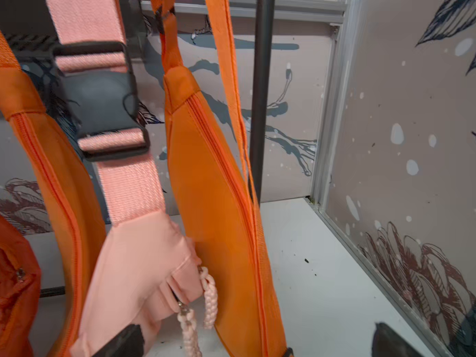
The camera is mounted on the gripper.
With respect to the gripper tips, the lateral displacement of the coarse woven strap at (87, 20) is 10.6 cm left.
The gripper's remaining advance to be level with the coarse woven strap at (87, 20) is 11.1 cm.
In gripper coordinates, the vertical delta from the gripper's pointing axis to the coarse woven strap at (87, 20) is 11.8 cm up.
